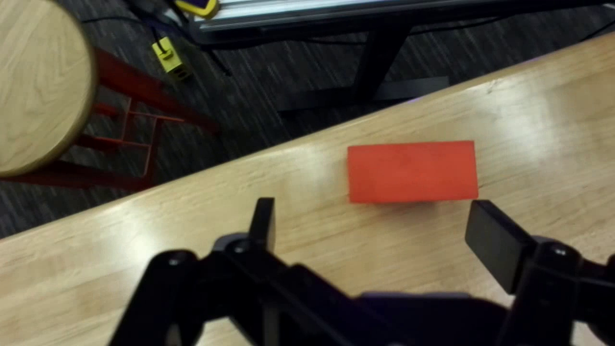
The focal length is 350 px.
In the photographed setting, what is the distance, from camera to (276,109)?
133.4 cm

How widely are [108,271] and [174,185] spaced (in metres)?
0.084

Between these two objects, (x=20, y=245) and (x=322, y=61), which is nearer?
(x=20, y=245)

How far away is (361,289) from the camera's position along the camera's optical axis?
26.3cm

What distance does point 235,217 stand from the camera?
10.72 inches

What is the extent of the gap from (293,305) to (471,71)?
4.673 feet

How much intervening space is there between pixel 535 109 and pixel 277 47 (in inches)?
47.64

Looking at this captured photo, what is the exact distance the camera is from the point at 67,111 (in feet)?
2.085

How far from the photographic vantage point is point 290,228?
26.9 centimetres

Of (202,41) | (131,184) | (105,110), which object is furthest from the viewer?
(105,110)

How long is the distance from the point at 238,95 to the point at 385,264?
118.5cm

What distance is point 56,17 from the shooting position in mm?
633

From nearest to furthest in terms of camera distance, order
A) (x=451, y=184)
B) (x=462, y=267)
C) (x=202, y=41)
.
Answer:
(x=451, y=184) < (x=462, y=267) < (x=202, y=41)

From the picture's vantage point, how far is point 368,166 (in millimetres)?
227

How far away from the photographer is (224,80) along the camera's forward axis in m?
1.349

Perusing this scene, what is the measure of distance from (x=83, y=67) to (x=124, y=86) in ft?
0.365

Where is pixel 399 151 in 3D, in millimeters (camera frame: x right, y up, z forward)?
(58, 14, 227)

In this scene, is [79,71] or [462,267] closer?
[462,267]

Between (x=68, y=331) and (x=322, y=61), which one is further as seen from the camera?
(x=322, y=61)

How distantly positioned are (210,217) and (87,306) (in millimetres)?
117

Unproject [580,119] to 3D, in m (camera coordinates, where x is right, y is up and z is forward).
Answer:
(0.203, 0.040, 0.263)

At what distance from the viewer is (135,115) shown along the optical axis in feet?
4.399

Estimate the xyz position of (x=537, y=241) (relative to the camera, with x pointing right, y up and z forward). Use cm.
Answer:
(8.3, -2.5, 12.8)
